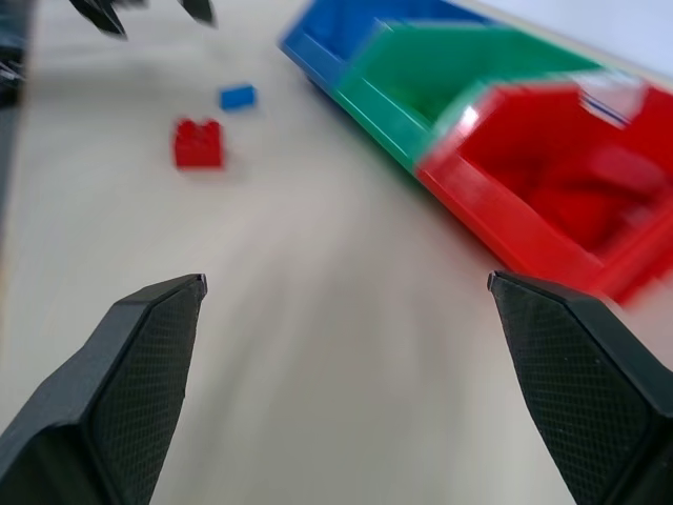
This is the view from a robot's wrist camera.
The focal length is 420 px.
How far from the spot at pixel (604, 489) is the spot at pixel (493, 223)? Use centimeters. I get 17.3 cm.
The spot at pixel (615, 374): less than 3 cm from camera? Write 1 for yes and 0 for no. 0
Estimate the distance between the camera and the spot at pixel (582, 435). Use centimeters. Roughly 6.8 cm.
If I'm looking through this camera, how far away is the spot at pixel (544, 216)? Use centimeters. Estimated at 22.5 cm.
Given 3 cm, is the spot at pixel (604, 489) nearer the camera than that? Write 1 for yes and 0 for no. 0
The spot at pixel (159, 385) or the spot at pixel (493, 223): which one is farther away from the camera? The spot at pixel (493, 223) is further away.
